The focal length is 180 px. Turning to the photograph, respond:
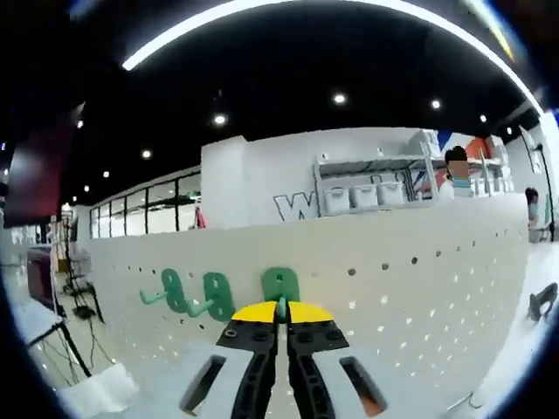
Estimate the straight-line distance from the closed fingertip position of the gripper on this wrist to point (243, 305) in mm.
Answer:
44

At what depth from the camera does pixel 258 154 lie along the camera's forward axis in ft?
8.87

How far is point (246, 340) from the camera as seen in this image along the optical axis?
0.203 feet

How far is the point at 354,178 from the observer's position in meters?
2.46

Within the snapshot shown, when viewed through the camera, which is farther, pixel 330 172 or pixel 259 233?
pixel 330 172

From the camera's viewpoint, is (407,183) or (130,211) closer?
(407,183)

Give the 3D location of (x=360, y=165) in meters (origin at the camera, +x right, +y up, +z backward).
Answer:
(0.970, 0.633, -2.102)

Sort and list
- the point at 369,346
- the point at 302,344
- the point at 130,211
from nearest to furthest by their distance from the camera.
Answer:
the point at 302,344 < the point at 369,346 < the point at 130,211

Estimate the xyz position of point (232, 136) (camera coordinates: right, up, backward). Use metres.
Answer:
(-0.798, 1.278, -2.699)

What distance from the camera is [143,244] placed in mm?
149

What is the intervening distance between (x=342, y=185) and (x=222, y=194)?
5.563ft

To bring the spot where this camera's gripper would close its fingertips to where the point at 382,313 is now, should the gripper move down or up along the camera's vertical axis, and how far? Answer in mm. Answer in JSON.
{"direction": "down", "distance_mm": 19}

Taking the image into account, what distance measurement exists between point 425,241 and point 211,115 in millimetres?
3046

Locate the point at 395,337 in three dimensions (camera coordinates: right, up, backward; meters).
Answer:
(0.093, -0.100, -0.107)

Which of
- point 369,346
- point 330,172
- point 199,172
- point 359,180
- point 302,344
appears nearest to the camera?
point 302,344

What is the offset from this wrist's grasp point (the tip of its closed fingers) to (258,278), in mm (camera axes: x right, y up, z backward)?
(-28, 11, 0)

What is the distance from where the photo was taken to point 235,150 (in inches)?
99.22

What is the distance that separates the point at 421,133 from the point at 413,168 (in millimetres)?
601

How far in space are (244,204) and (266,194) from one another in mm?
383

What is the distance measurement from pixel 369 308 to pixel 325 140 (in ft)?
9.15

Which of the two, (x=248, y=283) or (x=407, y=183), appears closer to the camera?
(x=248, y=283)

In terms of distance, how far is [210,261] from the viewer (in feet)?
0.44

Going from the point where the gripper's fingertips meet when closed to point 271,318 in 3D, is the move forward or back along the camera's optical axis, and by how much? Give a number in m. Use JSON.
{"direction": "back", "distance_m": 0.044}

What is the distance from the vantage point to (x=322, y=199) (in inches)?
74.37

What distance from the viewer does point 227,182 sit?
249.0 centimetres

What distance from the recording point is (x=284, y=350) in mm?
123

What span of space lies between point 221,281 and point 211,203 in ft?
8.40
